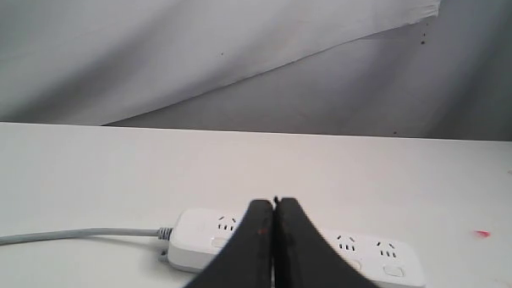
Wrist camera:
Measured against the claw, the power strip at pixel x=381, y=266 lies right.
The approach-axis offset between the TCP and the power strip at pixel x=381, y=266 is 22.9 centimeters.
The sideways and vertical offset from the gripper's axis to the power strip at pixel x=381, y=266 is 10.5 centimeters right and 18.6 centimeters down.
